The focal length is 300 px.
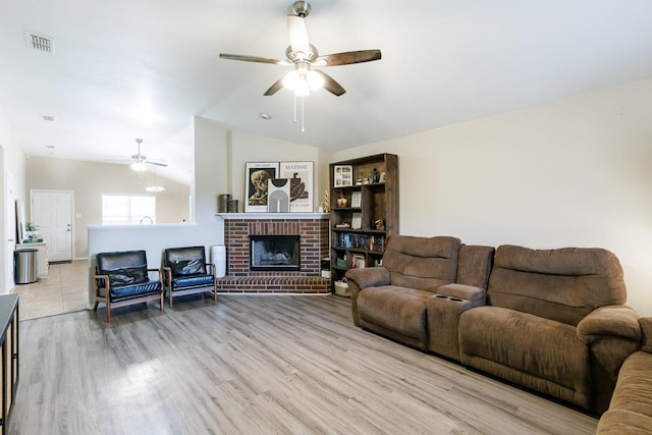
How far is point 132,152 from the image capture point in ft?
24.1

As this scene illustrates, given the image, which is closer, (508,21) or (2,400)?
(2,400)

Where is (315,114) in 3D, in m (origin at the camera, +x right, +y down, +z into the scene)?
(-0.15, -1.45, 4.24)

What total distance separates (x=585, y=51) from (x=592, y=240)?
1625 mm

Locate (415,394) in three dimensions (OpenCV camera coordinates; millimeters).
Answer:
(651, 1295, 2195)

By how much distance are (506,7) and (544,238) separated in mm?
2146

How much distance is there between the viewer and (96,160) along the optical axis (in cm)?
841

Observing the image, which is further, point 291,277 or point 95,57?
point 291,277

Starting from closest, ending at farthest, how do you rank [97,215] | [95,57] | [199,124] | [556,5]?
[556,5], [95,57], [199,124], [97,215]

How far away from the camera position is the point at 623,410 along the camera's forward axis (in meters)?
1.33

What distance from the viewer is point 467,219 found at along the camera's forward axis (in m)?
3.67

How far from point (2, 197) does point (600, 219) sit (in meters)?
7.68

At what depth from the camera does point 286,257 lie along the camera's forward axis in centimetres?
546

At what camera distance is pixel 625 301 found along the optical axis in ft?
7.54

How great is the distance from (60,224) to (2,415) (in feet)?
28.2

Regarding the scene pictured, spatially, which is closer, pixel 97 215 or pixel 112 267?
pixel 112 267

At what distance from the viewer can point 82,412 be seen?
200 cm

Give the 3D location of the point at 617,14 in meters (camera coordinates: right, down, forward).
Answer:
(1.95, -1.35, 2.01)

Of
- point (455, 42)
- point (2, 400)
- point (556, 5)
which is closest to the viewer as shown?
point (2, 400)

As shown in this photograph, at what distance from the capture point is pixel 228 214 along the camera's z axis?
5223 millimetres

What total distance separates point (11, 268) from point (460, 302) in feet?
23.9

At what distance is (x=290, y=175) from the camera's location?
5.39 meters

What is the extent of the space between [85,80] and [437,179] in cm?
444
